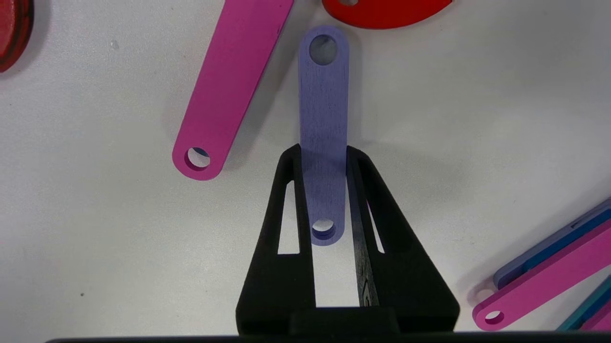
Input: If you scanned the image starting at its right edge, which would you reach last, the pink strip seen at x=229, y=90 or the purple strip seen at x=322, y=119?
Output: the pink strip
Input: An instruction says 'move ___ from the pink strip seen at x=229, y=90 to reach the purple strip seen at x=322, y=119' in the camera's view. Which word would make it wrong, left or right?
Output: left
